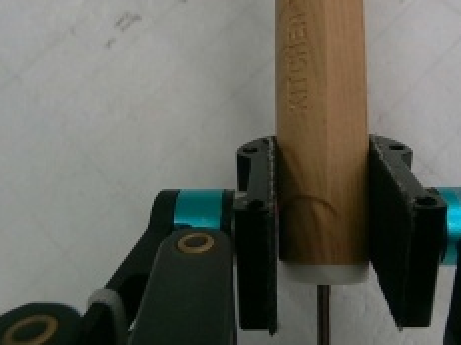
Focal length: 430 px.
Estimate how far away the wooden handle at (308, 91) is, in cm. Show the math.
True span ≈ 2.0 cm
Edges: (278, 92), (366, 90)
Apparent span = √((366 - 278)² + (92 - 90)²) = 88 px
Distance from the camera = focal length × true span / apparent span = 430 × 2.0 / 88 = 9.8 cm
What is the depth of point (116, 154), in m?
0.14
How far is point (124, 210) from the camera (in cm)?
13.2
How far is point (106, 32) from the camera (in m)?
0.15
